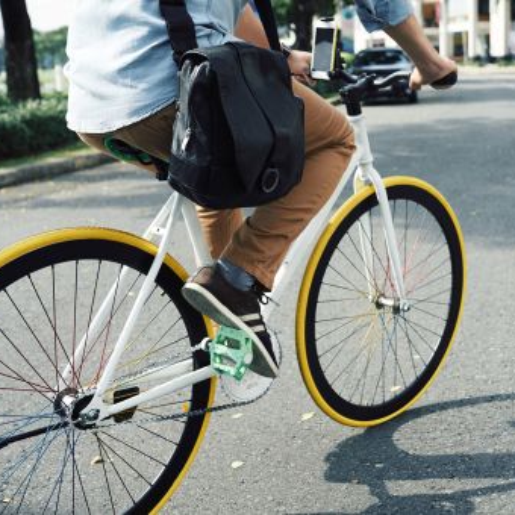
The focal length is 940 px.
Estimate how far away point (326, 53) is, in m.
2.69
